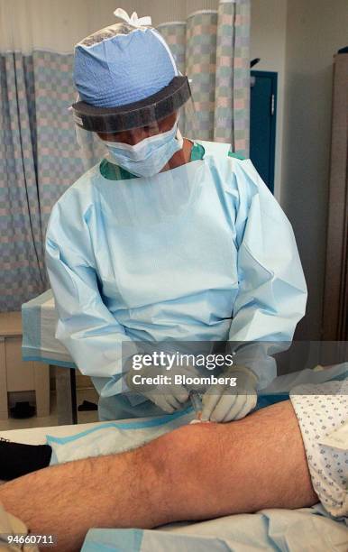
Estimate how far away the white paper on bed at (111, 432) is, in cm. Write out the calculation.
Edges: (48, 445), (193, 418)
Actual span ≈ 34.5 cm
Span in the image = √((193 − 48)² + (445 − 418)²) = 147 px
Focal length ≈ 480 px
Distance from the camera = focal length × actual span / span in the image = 480 × 34.5 / 147 = 112.7 cm
